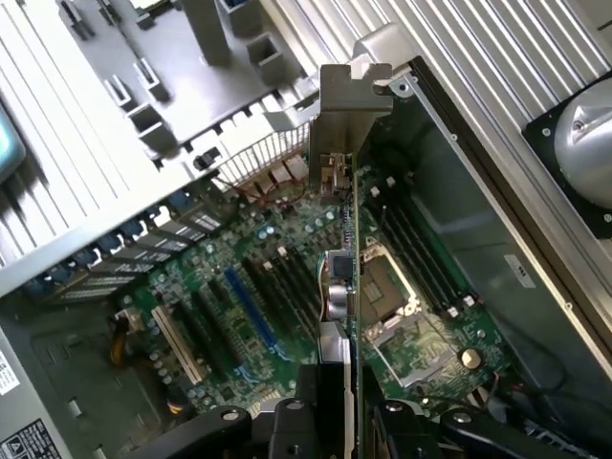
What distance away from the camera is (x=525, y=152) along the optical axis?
0.441 m

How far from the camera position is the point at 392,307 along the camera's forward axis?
39.5cm

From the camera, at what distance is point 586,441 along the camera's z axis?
345 mm

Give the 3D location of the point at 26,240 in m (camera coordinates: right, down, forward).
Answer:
(-0.313, 0.007, 0.418)

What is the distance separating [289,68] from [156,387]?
0.382 metres

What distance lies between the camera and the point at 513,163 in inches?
17.31

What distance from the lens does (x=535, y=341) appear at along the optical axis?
33.3cm

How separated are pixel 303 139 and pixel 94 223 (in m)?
0.200

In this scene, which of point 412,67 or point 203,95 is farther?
point 203,95

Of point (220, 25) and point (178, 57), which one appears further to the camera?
point (178, 57)

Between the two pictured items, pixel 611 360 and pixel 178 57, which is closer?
pixel 611 360

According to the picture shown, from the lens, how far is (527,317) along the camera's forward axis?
0.321m

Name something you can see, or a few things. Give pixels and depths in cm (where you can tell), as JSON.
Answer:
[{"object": "motherboard", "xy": [239, 316], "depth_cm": 39.5}, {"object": "gpu", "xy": [350, 257]}]

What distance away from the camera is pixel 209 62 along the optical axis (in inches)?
17.16

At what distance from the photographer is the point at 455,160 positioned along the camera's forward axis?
26.9 cm

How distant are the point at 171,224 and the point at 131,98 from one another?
0.194 metres

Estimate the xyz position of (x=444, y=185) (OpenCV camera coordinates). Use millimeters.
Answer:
(119, -41, 321)

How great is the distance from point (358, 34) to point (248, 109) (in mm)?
162
